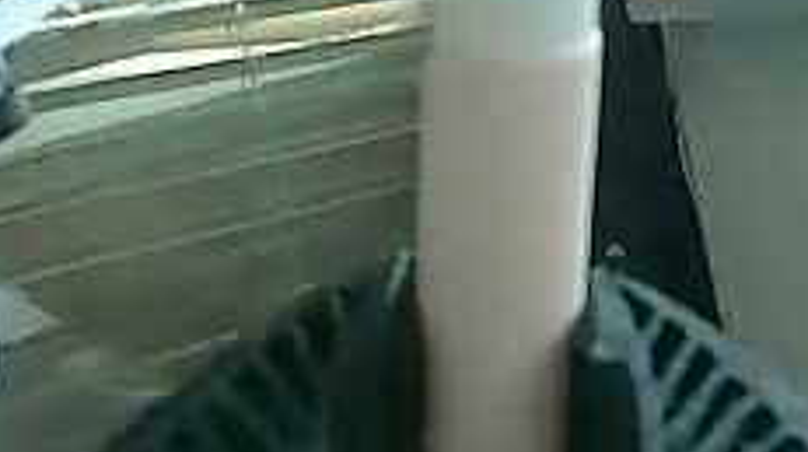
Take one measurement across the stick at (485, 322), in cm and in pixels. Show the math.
Actual size ≈ 1.1 cm
Edge pixels: (422, 319), (573, 328)
Size in pixels = √((573 − 422)² + (328 − 319)²) = 151 px
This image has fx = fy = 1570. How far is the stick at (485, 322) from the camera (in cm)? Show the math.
Depth = focal length × actual size ÷ size in pixels = 1570 × 1.1 ÷ 151 = 11.4 cm
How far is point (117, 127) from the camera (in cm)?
65.4
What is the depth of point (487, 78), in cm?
10.9
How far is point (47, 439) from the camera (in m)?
0.63
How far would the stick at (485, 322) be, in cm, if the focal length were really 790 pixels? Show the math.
Depth = focal length × actual size ÷ size in pixels = 790 × 1.1 ÷ 151 = 5.8 cm
